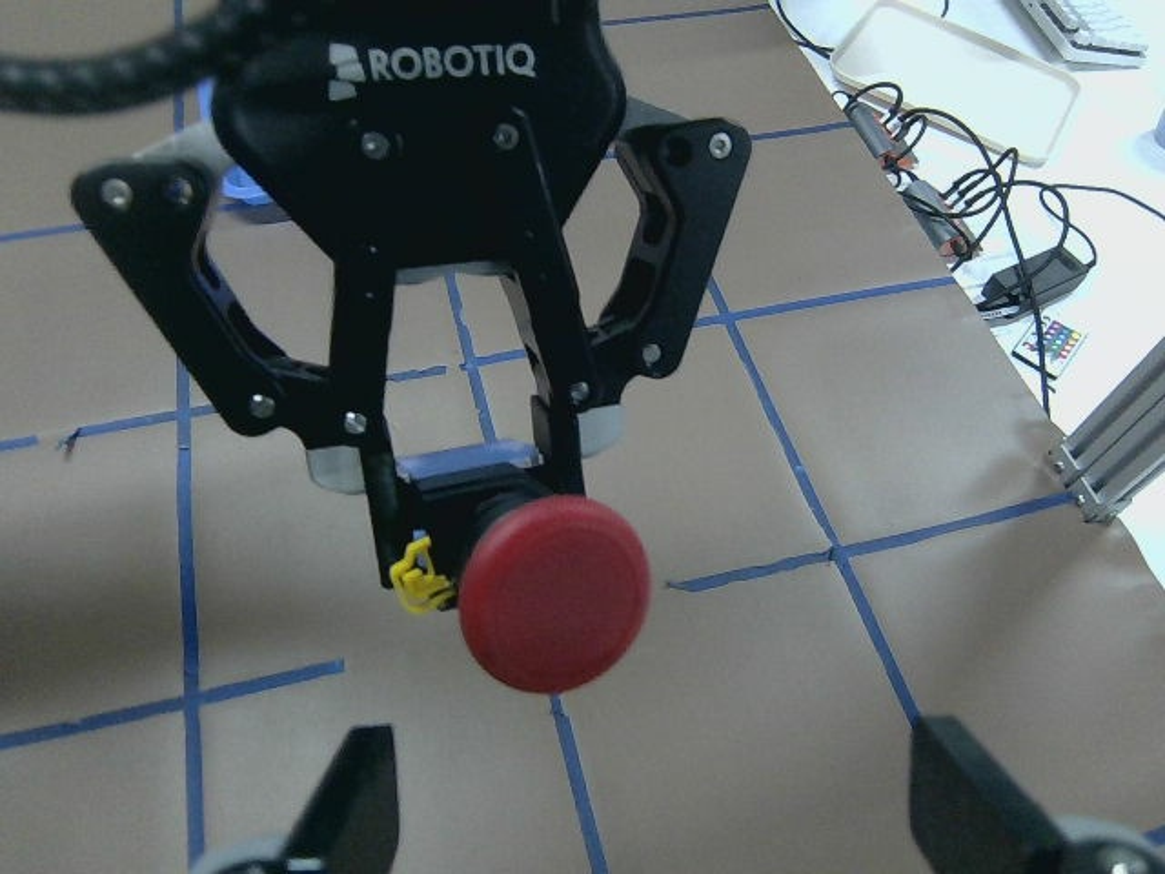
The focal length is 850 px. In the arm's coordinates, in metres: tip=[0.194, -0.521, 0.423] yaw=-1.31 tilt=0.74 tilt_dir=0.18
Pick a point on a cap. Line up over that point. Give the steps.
Cap: at (552, 594)
Spot straight below the gripper: below the picture
Offset right in the picture: about -0.018 m
Offset up in the picture: about 0.022 m
Picture right, in the arm's axes = (cos(yaw), sin(yaw)) = (cos(-1.31), sin(-1.31)) = (0.258, -0.966)
Picture up, in the arm's axes = (-sin(yaw), cos(yaw)) = (0.966, 0.258)
Move = offset right * picture right + offset up * picture up = -0.018 * (0.258, -0.966) + 0.022 * (0.966, 0.258) = (0.017, 0.023) m
New position = tip + move = (0.194, -0.521) + (0.017, 0.023) = (0.211, -0.498) m
Distance to move = sqrt(0.017^2 + 0.023^2) = 0.029 m
Lined up already (within 0.02 m)? 0.029 >= 0.02, so no
